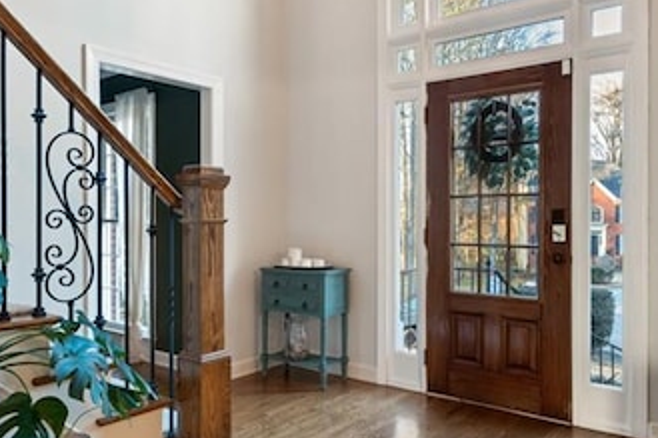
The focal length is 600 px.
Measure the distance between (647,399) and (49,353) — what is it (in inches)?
114

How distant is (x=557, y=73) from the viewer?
3.43 m

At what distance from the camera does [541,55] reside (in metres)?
3.50

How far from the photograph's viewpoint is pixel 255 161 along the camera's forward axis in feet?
15.0

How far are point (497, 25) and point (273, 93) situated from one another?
1.79 meters

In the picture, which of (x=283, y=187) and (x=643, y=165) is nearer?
(x=643, y=165)

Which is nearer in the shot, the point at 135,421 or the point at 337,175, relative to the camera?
the point at 135,421

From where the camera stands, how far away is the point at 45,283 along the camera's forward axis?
239 cm

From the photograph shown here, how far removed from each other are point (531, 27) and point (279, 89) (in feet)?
6.51

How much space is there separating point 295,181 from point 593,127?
2226 mm

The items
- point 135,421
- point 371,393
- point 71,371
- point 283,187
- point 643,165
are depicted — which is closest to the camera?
point 71,371

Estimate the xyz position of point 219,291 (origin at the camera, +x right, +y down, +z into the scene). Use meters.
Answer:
(-0.46, 0.30, 2.48)

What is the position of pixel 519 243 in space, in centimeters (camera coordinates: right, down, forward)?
(115, 15, 360)

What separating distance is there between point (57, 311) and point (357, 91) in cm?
246

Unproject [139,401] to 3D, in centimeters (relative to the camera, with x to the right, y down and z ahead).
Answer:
(-59, 57, 185)

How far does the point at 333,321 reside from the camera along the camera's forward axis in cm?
445

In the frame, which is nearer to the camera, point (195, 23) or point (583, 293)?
point (583, 293)

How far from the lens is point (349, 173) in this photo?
14.4ft

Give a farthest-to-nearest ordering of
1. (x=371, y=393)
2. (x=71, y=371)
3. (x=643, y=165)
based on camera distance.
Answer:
(x=371, y=393)
(x=643, y=165)
(x=71, y=371)

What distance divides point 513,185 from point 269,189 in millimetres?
1892

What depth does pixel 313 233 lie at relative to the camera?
458 cm

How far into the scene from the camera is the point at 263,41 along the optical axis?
4.64 m

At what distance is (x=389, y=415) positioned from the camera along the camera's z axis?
3545 millimetres
